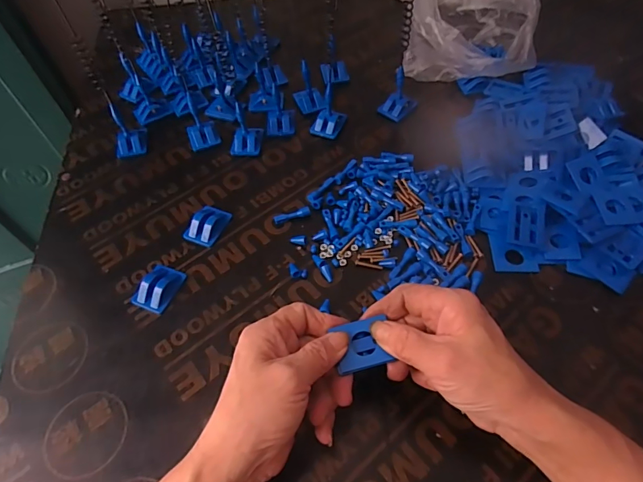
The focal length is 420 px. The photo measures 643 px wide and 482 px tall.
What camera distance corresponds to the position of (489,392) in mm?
248

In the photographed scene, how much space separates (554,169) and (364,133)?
21.6 cm

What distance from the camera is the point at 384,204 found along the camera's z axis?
0.442m

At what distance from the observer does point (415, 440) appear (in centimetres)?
31.9

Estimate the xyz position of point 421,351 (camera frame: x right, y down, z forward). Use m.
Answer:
(0.064, 0.071, 0.269)

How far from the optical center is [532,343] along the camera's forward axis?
35.5 cm

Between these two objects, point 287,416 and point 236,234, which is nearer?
point 287,416

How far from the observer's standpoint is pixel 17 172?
75.5 cm

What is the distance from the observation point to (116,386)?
358mm

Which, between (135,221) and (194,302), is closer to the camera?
(194,302)

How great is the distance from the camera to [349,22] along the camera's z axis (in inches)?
25.32

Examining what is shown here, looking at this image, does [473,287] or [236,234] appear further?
[236,234]

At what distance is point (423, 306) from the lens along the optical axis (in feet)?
0.959

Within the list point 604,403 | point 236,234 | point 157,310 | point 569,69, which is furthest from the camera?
point 569,69

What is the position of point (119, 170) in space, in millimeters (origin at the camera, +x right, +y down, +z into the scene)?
(-237, -83, 505)

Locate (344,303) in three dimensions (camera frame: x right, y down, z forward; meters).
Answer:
(0.022, 0.057, 0.388)

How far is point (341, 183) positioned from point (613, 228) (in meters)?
0.270

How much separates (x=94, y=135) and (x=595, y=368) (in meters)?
0.598

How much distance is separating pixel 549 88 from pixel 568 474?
437 millimetres

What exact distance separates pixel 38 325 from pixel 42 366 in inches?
1.64

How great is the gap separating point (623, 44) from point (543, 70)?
0.167 metres

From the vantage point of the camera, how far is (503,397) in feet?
0.808

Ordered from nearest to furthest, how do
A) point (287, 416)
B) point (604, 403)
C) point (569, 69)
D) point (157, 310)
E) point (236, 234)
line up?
point (287, 416), point (604, 403), point (157, 310), point (236, 234), point (569, 69)
